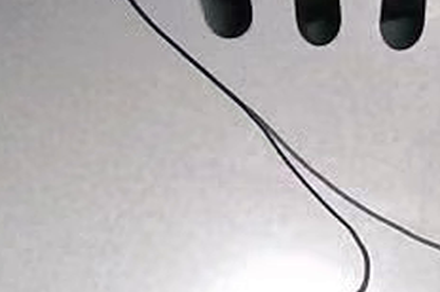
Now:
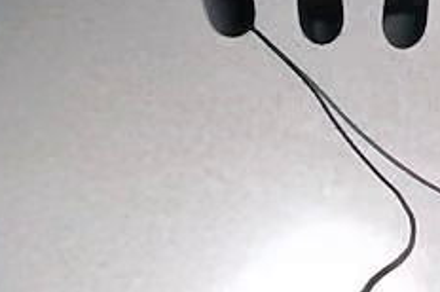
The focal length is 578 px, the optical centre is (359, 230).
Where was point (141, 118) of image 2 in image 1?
[75, 157]
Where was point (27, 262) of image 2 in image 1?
out of view
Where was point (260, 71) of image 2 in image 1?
[202, 105]
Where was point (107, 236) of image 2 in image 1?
[39, 282]
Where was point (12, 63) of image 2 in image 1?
out of view
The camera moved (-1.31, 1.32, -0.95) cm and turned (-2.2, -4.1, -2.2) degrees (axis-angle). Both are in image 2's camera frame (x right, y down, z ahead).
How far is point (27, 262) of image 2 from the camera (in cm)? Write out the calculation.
Same point in image 1: out of view, so can't triangulate
Depth by eye: about 71.7 cm
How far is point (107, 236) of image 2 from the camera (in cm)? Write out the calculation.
Same point in image 1: (39, 282)
Lens distortion: too large to triangulate
Depth by eye: about 69.7 cm
